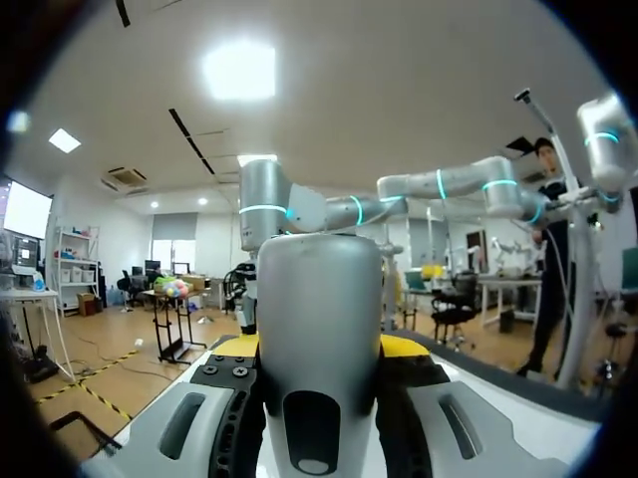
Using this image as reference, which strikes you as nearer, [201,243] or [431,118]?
[431,118]

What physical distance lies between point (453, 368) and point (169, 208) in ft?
19.019

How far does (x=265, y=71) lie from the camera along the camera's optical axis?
4.122 feet

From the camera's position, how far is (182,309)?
3343 millimetres

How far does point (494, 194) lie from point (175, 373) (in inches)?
95.89

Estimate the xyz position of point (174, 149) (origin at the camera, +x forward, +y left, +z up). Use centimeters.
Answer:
(220.0, 210.1, 136.6)

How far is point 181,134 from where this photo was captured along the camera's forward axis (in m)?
1.936

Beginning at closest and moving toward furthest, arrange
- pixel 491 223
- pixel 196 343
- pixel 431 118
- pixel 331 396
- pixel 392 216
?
pixel 331 396 → pixel 392 216 → pixel 431 118 → pixel 196 343 → pixel 491 223

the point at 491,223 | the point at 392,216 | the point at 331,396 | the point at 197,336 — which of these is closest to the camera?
the point at 331,396

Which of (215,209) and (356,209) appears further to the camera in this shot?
(215,209)

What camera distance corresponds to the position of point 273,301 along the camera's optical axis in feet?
0.247

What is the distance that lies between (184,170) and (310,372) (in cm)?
387.5

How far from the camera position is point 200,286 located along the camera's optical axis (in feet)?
7.227

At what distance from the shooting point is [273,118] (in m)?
2.018

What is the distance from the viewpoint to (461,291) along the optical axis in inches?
80.69

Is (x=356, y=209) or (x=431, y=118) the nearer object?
(x=356, y=209)

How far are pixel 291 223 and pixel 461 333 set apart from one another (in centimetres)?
295.1

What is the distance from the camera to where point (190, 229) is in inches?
177.34

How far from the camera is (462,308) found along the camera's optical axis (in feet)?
6.836

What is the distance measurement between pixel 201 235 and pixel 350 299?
539.3 centimetres

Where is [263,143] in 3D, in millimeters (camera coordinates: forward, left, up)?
(2521, 810, 1381)

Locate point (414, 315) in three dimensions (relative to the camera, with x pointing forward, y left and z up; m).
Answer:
(2.401, -1.137, -0.868)
